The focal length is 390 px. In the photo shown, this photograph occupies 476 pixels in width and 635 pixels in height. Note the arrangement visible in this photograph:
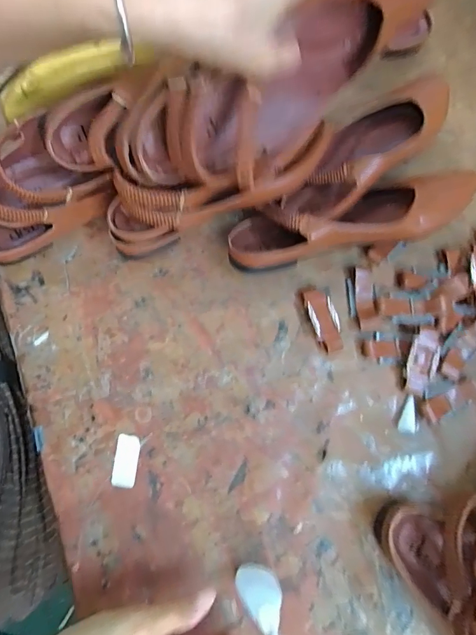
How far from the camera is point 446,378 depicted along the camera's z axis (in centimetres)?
40.7

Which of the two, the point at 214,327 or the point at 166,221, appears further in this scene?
the point at 214,327

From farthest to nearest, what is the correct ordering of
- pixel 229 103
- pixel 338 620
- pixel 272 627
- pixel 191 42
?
1. pixel 338 620
2. pixel 272 627
3. pixel 229 103
4. pixel 191 42

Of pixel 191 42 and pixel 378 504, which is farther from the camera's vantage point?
pixel 378 504

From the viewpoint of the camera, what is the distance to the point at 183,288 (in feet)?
1.28

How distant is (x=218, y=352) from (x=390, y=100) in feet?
1.03

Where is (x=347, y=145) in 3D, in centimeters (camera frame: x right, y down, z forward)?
(11.7, -18.9, 42.1)

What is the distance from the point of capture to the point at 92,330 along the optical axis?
1.217 feet

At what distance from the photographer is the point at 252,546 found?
0.37m

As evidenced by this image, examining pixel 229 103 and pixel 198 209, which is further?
pixel 198 209

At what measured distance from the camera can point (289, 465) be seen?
0.38m

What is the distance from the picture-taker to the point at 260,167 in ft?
1.07

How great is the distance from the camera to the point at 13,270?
0.36 metres

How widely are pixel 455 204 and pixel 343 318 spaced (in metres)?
0.14

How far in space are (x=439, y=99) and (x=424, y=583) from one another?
442mm

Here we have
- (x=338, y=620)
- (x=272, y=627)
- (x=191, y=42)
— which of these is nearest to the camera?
(x=191, y=42)

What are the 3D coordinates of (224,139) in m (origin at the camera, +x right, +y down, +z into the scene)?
(-0.012, -0.144, 0.299)

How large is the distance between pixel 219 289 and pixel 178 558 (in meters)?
0.24

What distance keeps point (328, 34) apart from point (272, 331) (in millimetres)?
259

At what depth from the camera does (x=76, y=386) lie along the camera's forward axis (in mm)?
363

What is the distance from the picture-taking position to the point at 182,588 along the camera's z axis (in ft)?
1.14

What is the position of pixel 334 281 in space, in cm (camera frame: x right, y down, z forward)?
(9.6, -3.9, 41.0)

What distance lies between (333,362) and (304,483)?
113 mm
